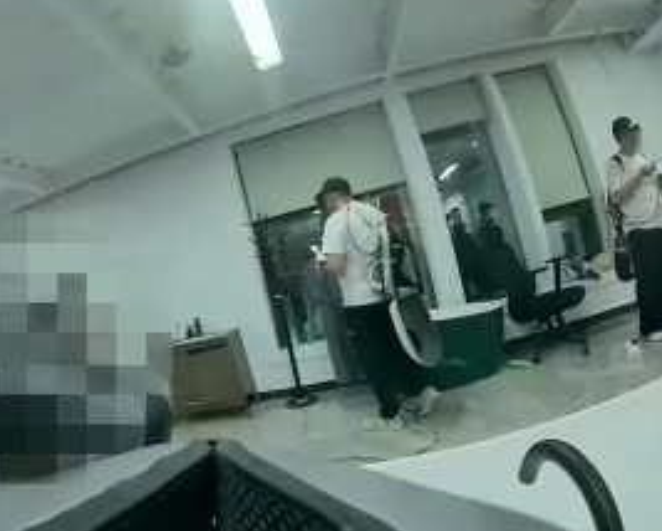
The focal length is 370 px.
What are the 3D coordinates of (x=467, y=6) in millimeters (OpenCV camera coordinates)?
(1190, -2017, 2702)

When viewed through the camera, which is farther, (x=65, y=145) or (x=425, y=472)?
(x=65, y=145)

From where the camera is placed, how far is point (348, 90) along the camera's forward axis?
3.440 meters

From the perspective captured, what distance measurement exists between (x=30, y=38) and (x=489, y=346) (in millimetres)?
3698

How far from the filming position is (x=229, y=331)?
322.9 cm

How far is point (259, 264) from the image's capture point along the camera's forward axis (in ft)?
11.378

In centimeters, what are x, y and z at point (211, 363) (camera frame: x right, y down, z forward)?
(-98.2, 84.6, 301.2)

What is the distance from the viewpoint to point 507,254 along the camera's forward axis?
128.82 inches

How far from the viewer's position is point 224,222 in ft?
11.329

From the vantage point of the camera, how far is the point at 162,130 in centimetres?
319.7

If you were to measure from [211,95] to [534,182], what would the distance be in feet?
10.115

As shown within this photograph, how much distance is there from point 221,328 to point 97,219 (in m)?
1.772

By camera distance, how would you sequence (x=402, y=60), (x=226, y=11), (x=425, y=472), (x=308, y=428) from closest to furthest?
1. (x=425, y=472)
2. (x=226, y=11)
3. (x=308, y=428)
4. (x=402, y=60)

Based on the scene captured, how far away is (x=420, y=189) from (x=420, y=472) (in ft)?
9.454

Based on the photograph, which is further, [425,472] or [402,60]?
[402,60]

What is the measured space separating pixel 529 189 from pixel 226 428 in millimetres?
3308

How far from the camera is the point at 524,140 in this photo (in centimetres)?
353.0

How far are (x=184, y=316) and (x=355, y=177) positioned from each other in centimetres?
211.6

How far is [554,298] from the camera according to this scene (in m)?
2.949

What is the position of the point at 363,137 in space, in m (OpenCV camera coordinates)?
(0.334, -1.197, 3.521)

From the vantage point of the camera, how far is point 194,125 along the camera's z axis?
9.968 feet

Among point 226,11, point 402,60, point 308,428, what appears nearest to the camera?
point 226,11
